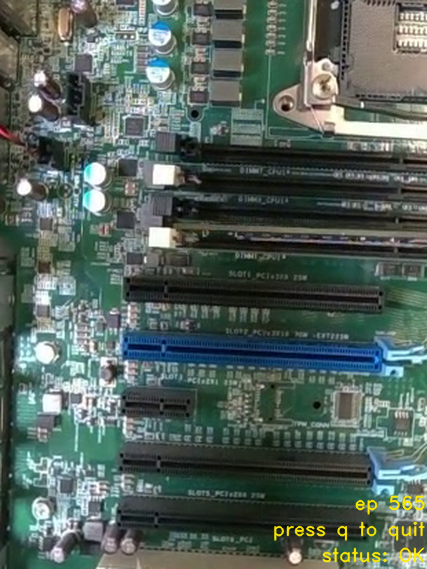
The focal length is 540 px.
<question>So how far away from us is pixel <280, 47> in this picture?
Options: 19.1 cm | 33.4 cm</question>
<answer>19.1 cm</answer>
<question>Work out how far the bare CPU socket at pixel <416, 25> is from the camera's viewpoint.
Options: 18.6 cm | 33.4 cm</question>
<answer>18.6 cm</answer>
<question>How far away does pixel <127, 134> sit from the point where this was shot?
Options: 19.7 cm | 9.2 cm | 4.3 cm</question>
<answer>19.7 cm</answer>
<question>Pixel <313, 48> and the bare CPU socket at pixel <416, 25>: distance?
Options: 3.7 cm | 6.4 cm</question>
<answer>3.7 cm</answer>
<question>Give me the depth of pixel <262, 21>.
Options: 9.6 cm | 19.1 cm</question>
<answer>19.1 cm</answer>
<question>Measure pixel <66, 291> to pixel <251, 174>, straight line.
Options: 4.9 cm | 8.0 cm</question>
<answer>8.0 cm</answer>
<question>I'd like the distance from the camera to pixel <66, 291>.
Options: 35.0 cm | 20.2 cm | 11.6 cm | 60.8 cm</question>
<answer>20.2 cm</answer>
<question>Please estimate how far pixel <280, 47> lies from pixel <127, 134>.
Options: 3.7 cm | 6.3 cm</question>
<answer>6.3 cm</answer>
